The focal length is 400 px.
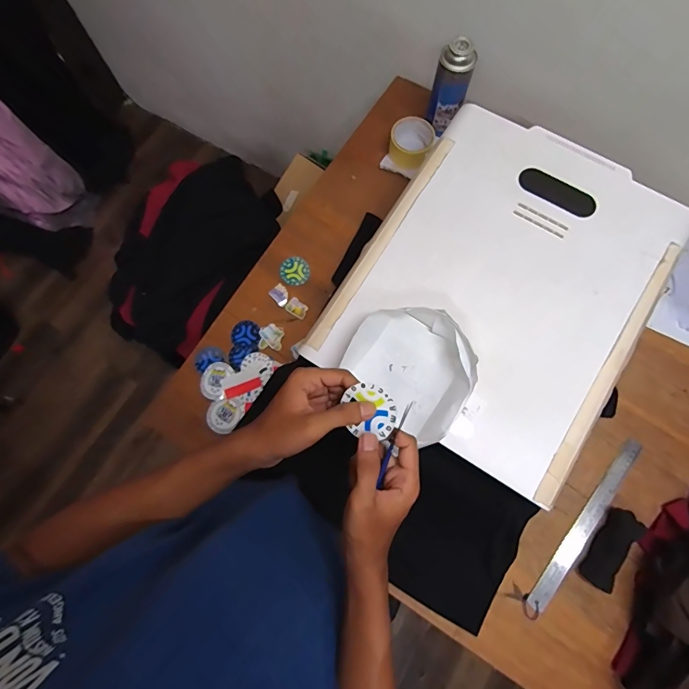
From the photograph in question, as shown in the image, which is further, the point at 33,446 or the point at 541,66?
the point at 33,446

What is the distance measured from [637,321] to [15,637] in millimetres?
723

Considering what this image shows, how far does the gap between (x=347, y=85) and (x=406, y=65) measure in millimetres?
267

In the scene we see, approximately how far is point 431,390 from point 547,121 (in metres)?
0.513

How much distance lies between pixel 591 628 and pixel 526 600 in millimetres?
97

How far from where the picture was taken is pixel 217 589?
0.330 metres

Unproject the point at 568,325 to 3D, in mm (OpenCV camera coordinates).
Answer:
(320, -27, 577)

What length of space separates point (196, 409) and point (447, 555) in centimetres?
49.6

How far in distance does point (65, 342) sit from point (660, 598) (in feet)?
6.197

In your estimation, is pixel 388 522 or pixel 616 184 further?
pixel 616 184

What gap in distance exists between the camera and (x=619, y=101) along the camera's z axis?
655 mm

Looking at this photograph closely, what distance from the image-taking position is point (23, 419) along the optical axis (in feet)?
5.133

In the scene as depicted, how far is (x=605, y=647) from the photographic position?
0.621m

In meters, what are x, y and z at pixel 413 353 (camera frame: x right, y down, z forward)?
(0.099, 0.013, 0.573)

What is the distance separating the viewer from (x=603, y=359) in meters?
0.558

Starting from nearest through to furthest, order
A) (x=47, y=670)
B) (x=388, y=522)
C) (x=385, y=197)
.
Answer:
(x=47, y=670) < (x=388, y=522) < (x=385, y=197)

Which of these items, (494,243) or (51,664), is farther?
(494,243)

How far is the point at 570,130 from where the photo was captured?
698 millimetres

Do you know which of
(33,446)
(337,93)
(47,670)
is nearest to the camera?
(47,670)

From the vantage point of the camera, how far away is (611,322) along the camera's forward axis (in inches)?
22.55

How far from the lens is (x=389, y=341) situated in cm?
57.8

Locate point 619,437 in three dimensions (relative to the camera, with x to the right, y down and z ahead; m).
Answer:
(0.471, 0.160, 0.693)

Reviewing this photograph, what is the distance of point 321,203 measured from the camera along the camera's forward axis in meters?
0.794
